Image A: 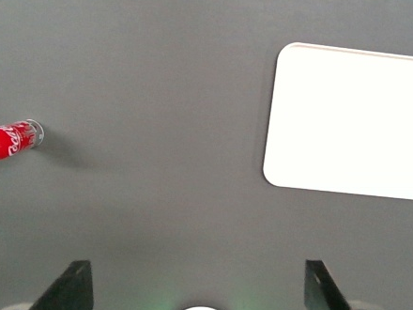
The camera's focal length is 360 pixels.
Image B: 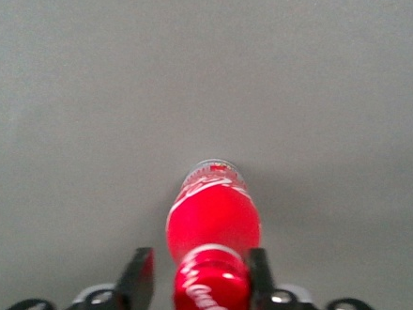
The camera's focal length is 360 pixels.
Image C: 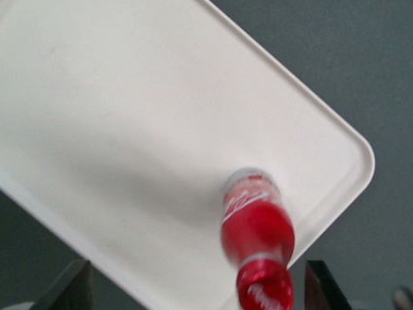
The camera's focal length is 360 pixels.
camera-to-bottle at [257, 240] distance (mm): 208
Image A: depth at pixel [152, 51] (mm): 635
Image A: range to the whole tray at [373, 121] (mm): 653
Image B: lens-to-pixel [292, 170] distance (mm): 297
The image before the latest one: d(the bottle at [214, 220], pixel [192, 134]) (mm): 138
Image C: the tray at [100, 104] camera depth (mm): 336
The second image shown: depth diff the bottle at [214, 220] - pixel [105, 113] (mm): -127
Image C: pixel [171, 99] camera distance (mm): 331
